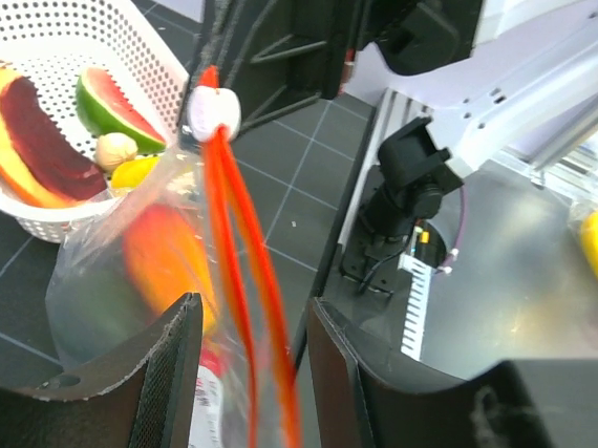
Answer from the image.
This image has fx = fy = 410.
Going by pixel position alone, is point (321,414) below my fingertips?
yes
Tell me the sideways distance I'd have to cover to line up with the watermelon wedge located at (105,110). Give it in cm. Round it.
left: 17 cm
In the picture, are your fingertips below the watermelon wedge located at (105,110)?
yes
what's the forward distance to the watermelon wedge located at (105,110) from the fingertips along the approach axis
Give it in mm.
340 mm
